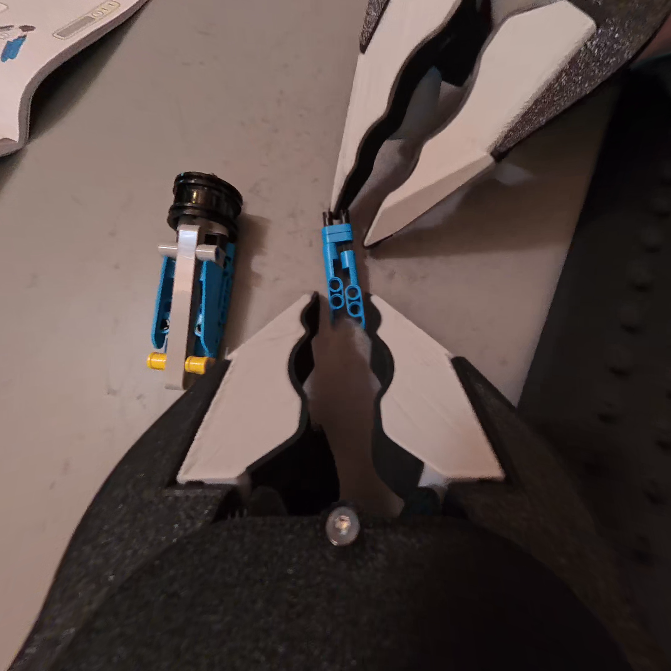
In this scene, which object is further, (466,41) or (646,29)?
(466,41)

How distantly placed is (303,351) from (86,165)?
0.173 m

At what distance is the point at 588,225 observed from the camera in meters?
0.156

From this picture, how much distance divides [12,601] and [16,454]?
5.5 centimetres

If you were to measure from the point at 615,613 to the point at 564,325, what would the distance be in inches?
4.96

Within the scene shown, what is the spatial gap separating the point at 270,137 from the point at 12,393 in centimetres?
17.9

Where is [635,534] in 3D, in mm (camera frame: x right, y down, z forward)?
(114, 75, 116)

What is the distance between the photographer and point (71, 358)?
150 millimetres

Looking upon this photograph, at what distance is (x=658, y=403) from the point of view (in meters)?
0.126

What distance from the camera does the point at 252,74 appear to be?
185 mm

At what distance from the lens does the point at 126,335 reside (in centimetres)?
15.2

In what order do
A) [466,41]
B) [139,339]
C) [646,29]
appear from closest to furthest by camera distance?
[646,29], [466,41], [139,339]

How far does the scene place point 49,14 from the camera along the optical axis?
18.2 centimetres

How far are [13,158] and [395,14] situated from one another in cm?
20.6

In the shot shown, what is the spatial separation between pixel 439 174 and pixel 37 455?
0.205 meters

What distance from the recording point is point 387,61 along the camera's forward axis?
11.5cm

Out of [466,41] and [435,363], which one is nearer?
[435,363]

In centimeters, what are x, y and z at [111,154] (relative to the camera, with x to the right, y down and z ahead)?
(-12.3, -10.1, 17.3)

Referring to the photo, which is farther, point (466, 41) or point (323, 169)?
point (323, 169)

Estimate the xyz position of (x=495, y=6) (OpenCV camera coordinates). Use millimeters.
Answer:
(61, -124, 110)

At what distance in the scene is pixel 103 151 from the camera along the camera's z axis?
17.3cm

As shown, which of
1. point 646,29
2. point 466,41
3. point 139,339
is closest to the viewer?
point 646,29

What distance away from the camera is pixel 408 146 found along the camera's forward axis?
0.175m
